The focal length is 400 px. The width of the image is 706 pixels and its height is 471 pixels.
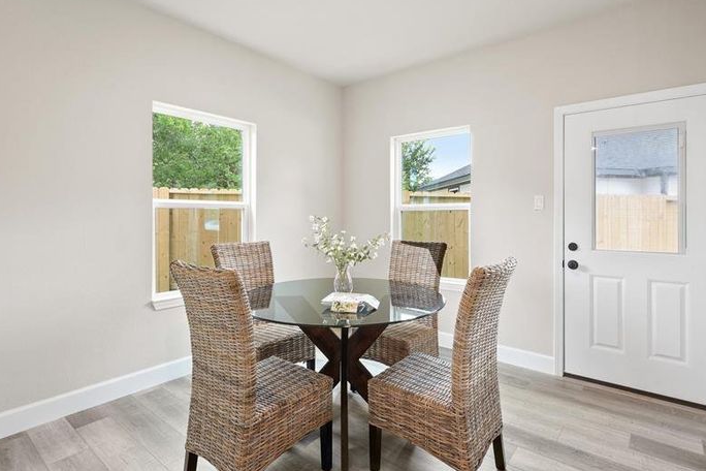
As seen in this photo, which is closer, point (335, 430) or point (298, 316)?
point (298, 316)

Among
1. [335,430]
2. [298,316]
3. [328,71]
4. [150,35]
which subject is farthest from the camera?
[328,71]

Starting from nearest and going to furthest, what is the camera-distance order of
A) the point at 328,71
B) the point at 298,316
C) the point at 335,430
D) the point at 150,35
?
the point at 298,316 < the point at 335,430 < the point at 150,35 < the point at 328,71

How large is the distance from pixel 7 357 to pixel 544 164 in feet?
11.7

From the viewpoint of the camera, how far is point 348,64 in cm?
369

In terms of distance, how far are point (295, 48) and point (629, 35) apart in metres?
2.46

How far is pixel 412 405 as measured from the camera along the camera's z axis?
67.7 inches

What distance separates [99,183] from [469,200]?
9.03ft

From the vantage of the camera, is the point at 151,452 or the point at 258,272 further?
the point at 258,272

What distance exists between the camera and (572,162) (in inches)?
111

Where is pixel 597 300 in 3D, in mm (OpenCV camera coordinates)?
(1713, 447, 2779)

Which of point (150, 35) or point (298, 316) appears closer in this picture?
point (298, 316)

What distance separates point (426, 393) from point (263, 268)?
167 centimetres

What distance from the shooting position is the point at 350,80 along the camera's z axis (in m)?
4.10

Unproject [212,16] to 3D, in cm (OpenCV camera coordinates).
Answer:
(-99, -155, 285)

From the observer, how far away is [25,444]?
2.22 m

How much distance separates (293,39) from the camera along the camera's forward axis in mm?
3202

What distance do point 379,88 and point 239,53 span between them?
1365 mm

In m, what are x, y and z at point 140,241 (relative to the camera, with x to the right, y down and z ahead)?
(-1.44, 0.03, 2.83)

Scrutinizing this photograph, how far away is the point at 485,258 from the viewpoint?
3.33 m

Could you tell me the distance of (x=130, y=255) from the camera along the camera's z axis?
278cm

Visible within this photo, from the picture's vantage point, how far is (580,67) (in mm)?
2783

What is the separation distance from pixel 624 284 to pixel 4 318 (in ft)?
12.3
